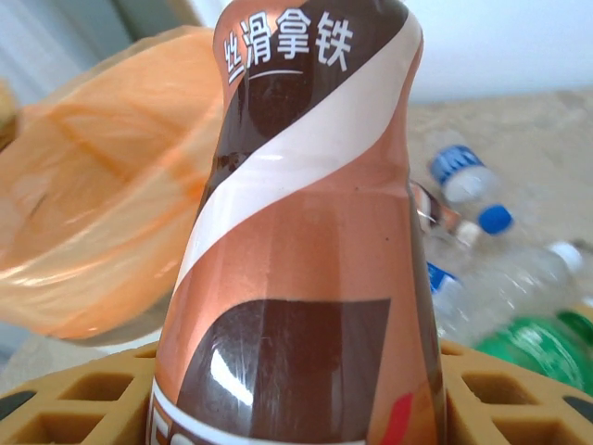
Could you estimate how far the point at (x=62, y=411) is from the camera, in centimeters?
about 5.8 cm
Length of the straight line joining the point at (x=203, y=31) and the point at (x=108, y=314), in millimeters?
about 232 mm
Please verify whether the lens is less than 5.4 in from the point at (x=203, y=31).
nope
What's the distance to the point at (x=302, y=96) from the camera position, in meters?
about 0.062 m
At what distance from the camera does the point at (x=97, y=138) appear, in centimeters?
about 38.6 cm
